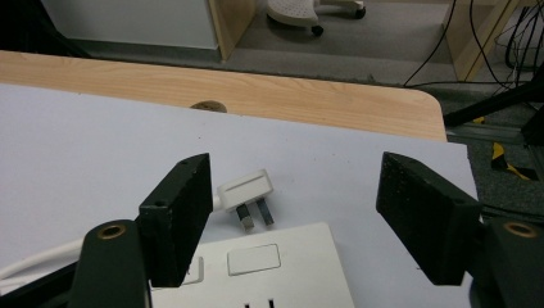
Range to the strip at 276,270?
15.5 cm
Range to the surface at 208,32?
139.2 cm
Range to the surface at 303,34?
166.2 cm
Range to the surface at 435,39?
153.6 cm
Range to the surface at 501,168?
97.1 cm
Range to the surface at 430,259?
7.8 cm
